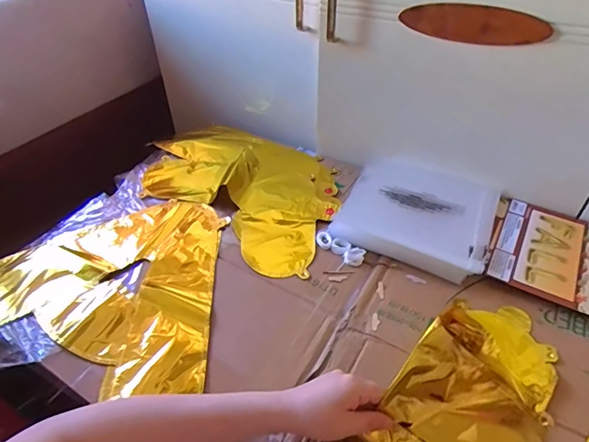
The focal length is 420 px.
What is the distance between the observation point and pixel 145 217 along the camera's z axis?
694 mm

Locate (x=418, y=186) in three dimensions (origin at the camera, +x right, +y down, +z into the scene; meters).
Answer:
(0.212, -0.058, 0.722)

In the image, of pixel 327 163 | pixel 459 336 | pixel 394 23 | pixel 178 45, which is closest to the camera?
pixel 459 336

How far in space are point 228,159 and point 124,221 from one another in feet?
0.78

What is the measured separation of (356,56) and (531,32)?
25.3 centimetres

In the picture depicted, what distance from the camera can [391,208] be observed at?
68.1 cm

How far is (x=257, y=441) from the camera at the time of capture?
44.3 cm

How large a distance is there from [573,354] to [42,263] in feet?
2.42

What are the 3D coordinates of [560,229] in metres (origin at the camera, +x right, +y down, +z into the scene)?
(0.410, 0.014, 0.663)

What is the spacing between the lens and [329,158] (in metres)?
0.83

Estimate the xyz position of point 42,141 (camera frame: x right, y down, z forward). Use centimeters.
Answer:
(-58.7, -18.4, 95.0)

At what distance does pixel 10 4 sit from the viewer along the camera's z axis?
0.75 m

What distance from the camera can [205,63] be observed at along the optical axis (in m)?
1.05

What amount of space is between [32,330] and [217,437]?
0.32m

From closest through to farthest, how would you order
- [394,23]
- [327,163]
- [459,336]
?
[459,336] → [394,23] → [327,163]

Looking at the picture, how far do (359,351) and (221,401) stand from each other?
198 mm

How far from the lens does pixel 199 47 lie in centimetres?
100.8

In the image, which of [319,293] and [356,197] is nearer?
[319,293]

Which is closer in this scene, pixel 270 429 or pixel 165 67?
pixel 270 429

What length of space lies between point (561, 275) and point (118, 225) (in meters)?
0.67

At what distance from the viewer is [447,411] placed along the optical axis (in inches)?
15.50

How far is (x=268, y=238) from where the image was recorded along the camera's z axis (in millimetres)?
655

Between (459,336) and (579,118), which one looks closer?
(459,336)
